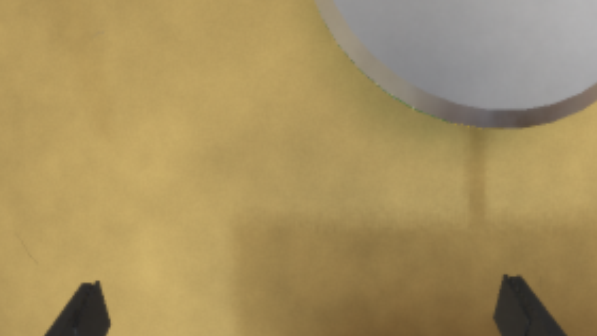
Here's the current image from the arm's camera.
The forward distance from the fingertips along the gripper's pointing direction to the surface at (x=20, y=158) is 5.6 cm.
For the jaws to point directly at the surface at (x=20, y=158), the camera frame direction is up.
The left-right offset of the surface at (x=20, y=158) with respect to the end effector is 9.6 cm left.
